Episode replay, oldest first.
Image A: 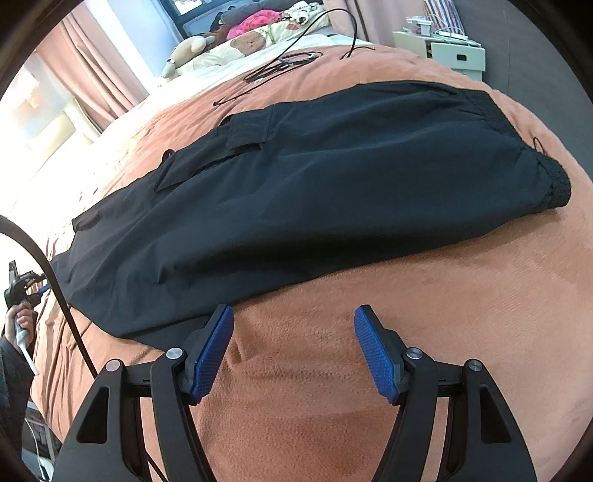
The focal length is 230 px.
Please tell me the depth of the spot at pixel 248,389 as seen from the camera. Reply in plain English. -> The spot at pixel 248,389 sits 12.2 centimeters from the camera.
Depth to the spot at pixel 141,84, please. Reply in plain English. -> The range from the camera to the spot at pixel 141,84 is 109.9 centimeters.
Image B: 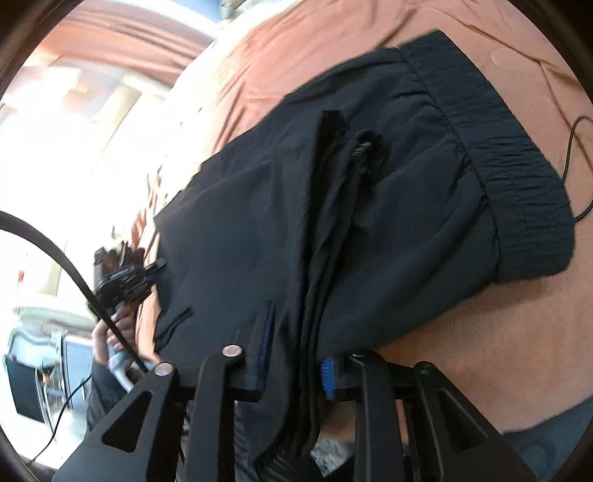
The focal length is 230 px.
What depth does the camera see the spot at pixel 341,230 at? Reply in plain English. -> The picture puts the spot at pixel 341,230 at a depth of 11.6 centimeters.
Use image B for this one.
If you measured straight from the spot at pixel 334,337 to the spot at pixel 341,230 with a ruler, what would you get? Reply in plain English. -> The spot at pixel 334,337 and the spot at pixel 341,230 are 5.3 centimeters apart.
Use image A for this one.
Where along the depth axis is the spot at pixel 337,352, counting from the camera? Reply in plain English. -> In camera coordinates, the spot at pixel 337,352 has a depth of 11.8 centimeters.
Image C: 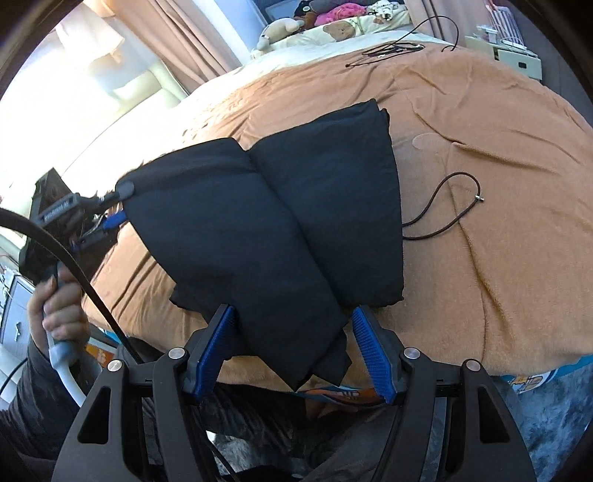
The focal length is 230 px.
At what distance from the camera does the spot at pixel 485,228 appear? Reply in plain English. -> The z-distance from the camera to the spot at pixel 485,228 is 16.8 centimeters.
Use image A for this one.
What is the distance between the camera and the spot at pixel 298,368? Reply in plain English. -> The spot at pixel 298,368 is at a depth of 12.0 centimeters.
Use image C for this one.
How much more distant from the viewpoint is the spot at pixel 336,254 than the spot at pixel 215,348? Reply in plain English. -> Behind the spot at pixel 215,348, at a greater camera distance, sits the spot at pixel 336,254, by 9.0 centimeters.
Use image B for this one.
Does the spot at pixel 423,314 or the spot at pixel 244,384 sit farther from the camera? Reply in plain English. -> Comparing the spot at pixel 423,314 with the spot at pixel 244,384, the object at greater depth is the spot at pixel 423,314.
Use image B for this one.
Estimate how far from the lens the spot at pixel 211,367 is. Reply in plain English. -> The camera depth at the spot at pixel 211,367 is 6.8 centimeters.
